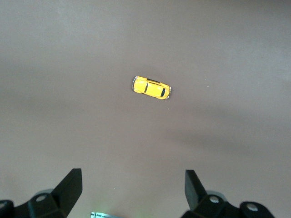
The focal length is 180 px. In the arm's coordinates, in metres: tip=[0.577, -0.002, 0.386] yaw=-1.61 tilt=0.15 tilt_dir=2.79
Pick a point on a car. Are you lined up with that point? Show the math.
Car: pixel (152, 87)
Going straight down, the gripper lands at: (147, 97)
Error right in the image ~ 0.015 m
Error up in the image ~ 0.034 m
Image right, in the arm's axes = (cos(yaw), sin(yaw)) = (cos(-1.61), sin(-1.61)) = (-0.039, -0.999)
Image up, in the arm's axes = (-sin(yaw), cos(yaw)) = (0.999, -0.039)
Move = error right * image right + error up * image up = 0.015 * (-0.039, -0.999) + 0.034 * (0.999, -0.039) = (0.033, -0.016) m
New position = tip + move = (0.577, -0.002) + (0.033, -0.016) = (0.610, -0.018) m
Length of the move = sqrt(0.033**2 + (-0.016)**2) = 0.037 m
Lined up (within 0.02 m)? 0.037 >= 0.02, so no
